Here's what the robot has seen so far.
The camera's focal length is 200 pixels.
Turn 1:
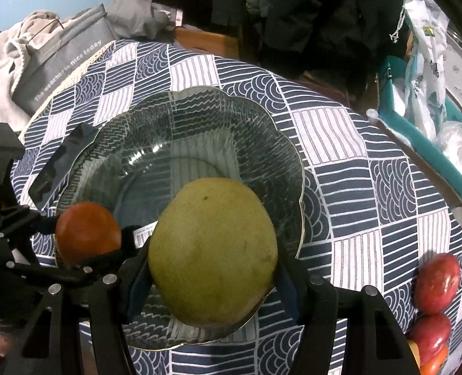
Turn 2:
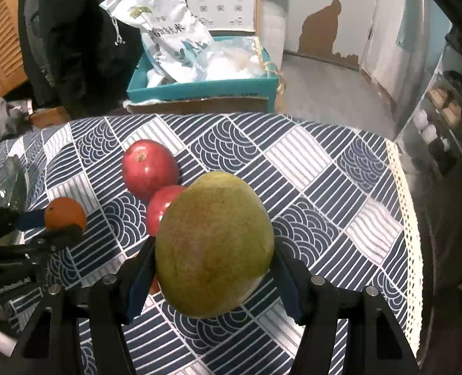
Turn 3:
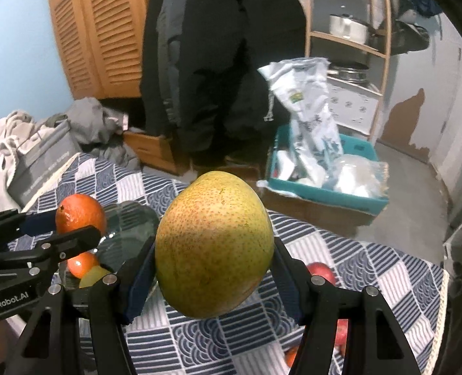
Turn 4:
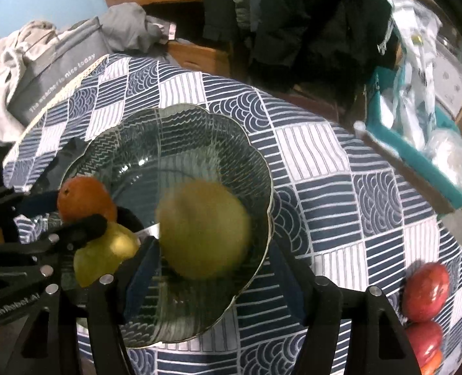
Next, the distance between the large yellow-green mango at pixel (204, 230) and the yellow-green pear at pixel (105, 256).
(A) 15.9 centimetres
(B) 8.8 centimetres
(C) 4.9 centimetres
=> (B)
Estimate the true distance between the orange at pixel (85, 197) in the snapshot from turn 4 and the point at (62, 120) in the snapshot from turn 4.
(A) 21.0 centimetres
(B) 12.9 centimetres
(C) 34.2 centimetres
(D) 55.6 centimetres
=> (C)
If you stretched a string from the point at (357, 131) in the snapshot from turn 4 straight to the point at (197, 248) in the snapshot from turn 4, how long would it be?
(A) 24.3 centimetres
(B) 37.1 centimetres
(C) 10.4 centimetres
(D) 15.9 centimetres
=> (B)
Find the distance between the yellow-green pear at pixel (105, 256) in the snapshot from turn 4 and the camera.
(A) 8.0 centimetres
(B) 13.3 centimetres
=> (B)
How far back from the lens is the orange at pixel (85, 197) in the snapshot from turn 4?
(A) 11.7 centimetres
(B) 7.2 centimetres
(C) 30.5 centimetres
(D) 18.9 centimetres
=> (A)
